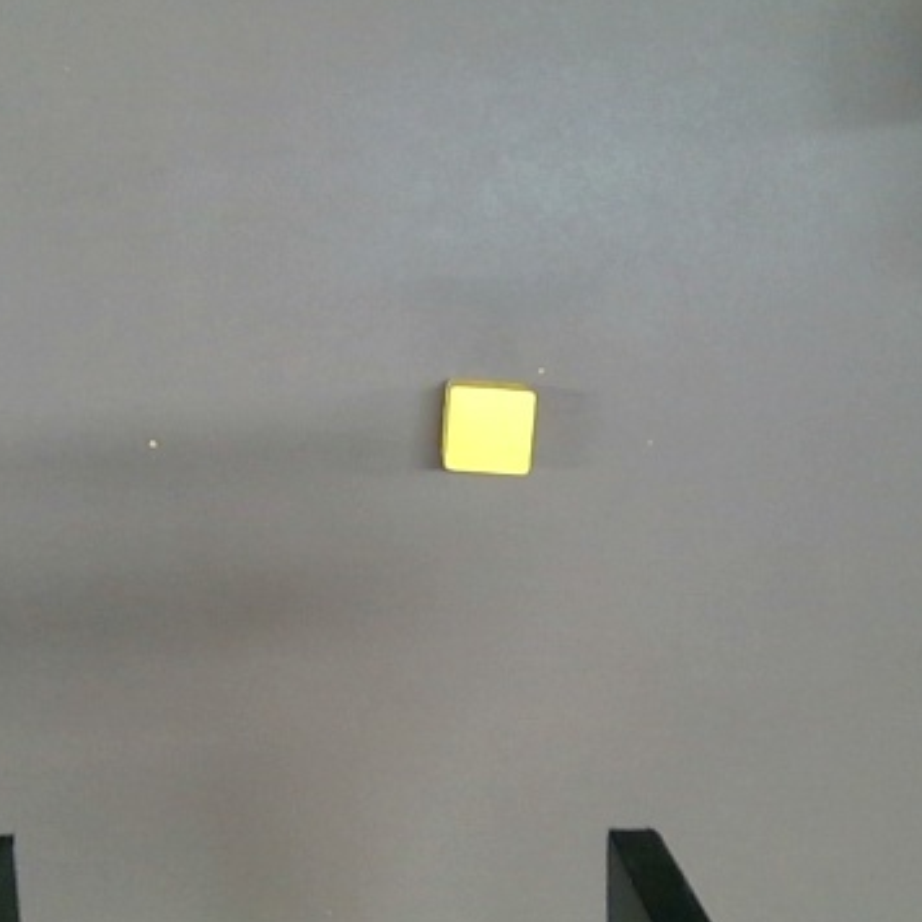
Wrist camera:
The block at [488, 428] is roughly 56 mm across.
